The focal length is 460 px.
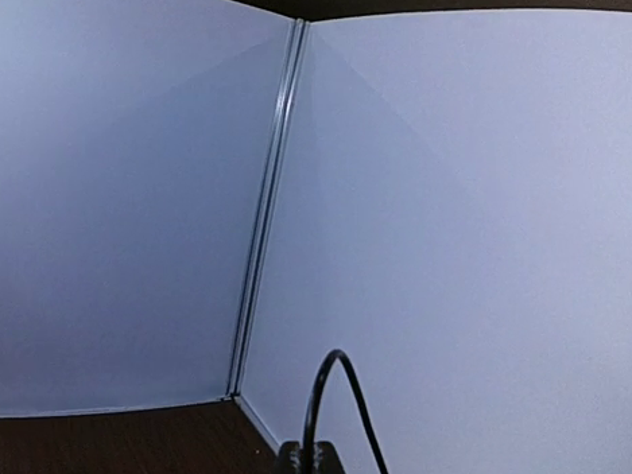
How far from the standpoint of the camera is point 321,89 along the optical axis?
0.91 metres

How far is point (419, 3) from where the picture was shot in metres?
3.22

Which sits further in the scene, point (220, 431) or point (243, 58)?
point (220, 431)

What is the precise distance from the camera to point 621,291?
0.43m

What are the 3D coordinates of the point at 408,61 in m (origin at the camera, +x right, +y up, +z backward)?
(0.157, 0.291, -0.713)

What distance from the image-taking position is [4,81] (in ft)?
2.16

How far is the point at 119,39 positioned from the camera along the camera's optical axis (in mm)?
756

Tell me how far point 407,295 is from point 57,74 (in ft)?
2.40

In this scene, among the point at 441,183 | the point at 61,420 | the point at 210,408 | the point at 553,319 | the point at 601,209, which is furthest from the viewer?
the point at 210,408

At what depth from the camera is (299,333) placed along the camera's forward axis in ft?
3.09

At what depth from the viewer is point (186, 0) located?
2.628ft

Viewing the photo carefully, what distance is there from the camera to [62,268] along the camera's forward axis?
2.721 feet

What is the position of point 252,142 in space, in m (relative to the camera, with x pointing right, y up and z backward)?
(-0.139, 0.209, -0.987)

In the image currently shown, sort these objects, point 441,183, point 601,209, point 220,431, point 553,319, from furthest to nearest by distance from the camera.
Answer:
point 220,431 → point 441,183 → point 553,319 → point 601,209

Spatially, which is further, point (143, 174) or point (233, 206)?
point (233, 206)

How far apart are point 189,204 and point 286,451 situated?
2.988 ft

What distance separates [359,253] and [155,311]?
1.610ft

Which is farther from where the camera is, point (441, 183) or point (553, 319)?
point (441, 183)

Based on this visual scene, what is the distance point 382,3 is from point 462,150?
3.29 m

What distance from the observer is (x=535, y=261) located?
1.744 ft

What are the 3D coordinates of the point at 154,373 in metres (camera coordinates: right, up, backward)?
(-0.388, -0.333, -1.027)

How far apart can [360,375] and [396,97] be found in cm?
48.3

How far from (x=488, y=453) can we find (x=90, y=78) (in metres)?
0.91
